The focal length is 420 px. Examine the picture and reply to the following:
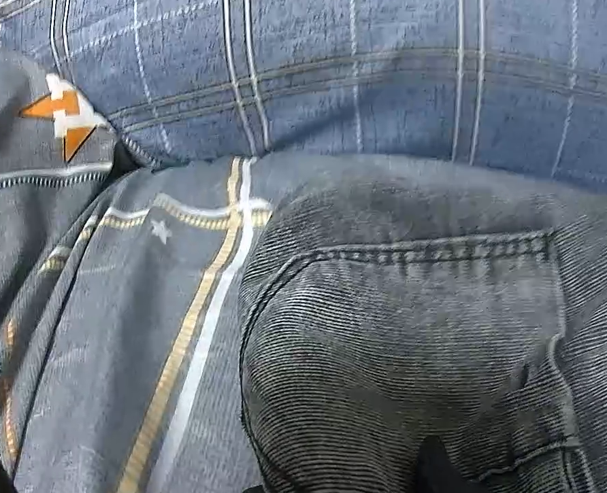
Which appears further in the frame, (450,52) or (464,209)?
(450,52)

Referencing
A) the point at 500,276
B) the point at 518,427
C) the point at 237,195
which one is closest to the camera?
the point at 518,427

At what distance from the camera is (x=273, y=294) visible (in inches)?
5.19

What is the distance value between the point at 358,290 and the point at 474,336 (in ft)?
0.127

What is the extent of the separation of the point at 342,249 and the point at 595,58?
26.6 cm

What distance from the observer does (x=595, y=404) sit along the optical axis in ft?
0.303

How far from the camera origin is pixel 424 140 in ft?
0.976

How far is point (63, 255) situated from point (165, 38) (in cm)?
17.3

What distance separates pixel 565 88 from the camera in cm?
25.2

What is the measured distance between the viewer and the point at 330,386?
0.108m

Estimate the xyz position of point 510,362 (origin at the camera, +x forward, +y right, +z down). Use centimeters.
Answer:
(11.0, 6.2, 3.3)

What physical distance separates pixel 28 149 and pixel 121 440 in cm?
24.2

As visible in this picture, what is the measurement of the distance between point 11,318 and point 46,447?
0.089 m

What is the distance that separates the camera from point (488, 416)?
0.103 m

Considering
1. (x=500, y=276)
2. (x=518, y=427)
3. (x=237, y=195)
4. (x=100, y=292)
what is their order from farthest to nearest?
(x=237, y=195) → (x=100, y=292) → (x=500, y=276) → (x=518, y=427)

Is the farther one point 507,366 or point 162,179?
point 162,179

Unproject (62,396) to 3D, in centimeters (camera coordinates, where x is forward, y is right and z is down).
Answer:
(16.8, -11.8, 6.3)

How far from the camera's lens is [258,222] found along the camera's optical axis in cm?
24.6

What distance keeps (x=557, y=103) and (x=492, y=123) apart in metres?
0.055

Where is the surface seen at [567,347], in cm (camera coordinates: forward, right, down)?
(10.7, 8.0, 2.8)

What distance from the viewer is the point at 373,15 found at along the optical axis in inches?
10.15

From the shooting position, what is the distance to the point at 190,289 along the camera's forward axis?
206 mm

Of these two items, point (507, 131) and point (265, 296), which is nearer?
point (265, 296)
